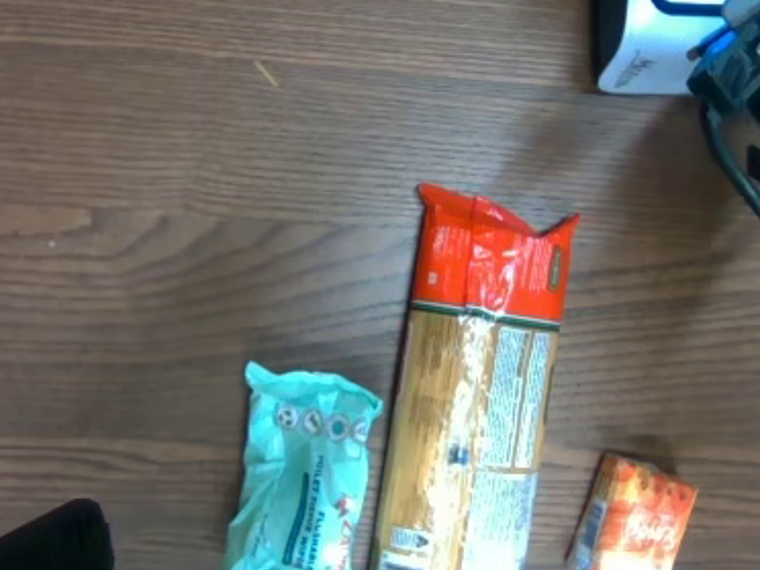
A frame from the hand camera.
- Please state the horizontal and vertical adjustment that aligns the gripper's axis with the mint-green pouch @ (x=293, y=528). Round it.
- It's 8 cm left and 18 cm down in the gripper's frame.
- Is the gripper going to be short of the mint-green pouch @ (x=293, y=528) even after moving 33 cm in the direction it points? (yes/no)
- No.
